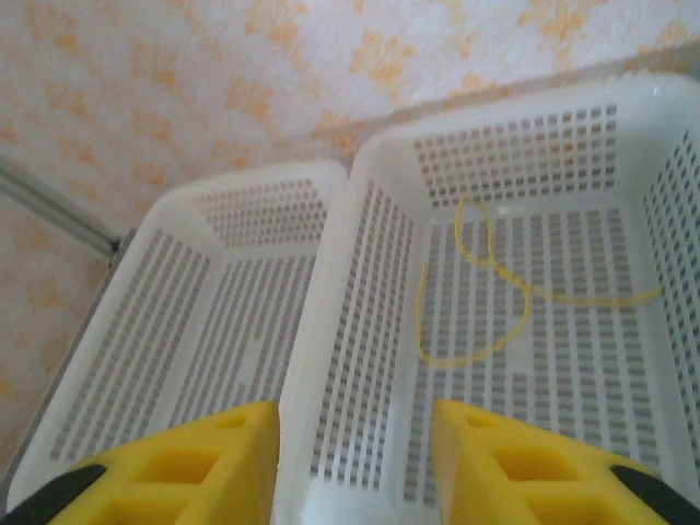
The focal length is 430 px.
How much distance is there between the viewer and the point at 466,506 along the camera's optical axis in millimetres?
68

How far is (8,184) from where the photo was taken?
0.603m

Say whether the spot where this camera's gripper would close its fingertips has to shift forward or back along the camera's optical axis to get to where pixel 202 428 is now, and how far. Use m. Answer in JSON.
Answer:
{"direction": "back", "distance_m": 0.018}

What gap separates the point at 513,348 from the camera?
346mm

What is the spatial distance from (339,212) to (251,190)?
142 millimetres

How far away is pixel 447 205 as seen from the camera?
17.06 inches

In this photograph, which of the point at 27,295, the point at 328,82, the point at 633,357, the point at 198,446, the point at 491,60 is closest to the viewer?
the point at 198,446

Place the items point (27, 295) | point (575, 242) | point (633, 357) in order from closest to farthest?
1. point (633, 357)
2. point (575, 242)
3. point (27, 295)

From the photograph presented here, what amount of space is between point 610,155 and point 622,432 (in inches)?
8.49

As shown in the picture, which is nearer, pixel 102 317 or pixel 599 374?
pixel 599 374

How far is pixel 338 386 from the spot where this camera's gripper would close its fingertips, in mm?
223

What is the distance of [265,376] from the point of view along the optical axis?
0.432 metres

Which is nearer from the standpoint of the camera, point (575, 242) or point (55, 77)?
point (575, 242)

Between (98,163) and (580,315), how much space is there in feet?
1.960

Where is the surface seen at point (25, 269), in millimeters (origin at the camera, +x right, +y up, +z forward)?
(-491, -16, 632)

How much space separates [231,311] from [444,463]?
450mm

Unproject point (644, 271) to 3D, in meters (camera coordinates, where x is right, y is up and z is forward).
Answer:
(0.227, -0.010, 0.332)

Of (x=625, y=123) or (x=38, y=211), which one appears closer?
(x=625, y=123)

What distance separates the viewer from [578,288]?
35.0 centimetres

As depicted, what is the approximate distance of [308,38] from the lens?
362 millimetres

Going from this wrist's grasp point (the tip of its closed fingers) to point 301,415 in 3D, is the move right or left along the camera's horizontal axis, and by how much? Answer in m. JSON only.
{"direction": "left", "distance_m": 0.036}

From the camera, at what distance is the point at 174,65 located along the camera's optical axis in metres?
0.410

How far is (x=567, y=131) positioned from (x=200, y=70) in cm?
33.8

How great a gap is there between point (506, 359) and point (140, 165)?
500mm

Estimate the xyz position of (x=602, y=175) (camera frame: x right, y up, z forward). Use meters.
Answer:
(0.214, 0.072, 0.366)

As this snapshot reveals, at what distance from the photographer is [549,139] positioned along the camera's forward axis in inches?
14.04

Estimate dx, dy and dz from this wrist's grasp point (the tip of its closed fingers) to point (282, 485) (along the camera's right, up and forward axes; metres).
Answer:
(-0.045, -0.105, 0.171)
